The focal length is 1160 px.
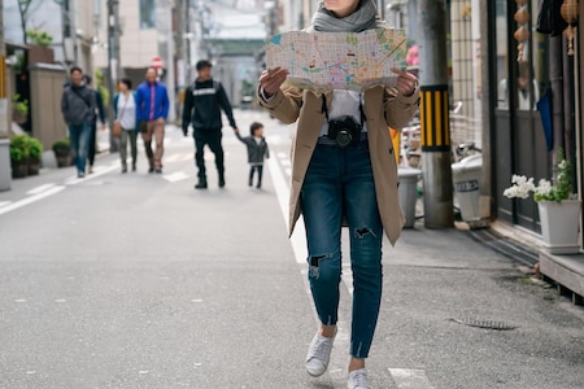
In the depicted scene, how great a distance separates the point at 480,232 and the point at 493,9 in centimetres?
251

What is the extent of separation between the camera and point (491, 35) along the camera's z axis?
12.9 m

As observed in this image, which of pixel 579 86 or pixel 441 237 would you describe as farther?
pixel 441 237

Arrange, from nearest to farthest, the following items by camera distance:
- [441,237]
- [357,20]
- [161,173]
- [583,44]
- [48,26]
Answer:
1. [357,20]
2. [583,44]
3. [441,237]
4. [161,173]
5. [48,26]

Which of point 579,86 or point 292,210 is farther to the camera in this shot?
point 579,86

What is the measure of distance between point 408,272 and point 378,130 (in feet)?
13.9

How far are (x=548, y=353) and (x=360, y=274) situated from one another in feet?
5.36

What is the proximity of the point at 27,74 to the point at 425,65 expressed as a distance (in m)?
20.4

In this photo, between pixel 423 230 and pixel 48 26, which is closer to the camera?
pixel 423 230

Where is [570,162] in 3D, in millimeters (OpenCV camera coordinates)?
(2141, -245, 8995)

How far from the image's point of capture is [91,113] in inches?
840

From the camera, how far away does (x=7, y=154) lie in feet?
61.5

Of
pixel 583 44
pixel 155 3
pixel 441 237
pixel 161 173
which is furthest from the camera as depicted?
pixel 155 3

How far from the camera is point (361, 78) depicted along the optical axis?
17.0 feet

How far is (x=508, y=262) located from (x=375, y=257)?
4.97 meters

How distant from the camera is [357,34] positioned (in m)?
5.13

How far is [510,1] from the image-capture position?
12.1 metres

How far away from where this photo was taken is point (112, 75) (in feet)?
122

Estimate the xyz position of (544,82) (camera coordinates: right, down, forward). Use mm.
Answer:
(2402, -1069, 11103)

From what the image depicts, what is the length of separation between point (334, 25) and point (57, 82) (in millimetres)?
28089

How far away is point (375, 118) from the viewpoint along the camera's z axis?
530cm

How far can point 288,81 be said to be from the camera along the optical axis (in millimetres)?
5192

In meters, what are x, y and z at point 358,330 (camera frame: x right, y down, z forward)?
(0.31, 0.63, 5.40)
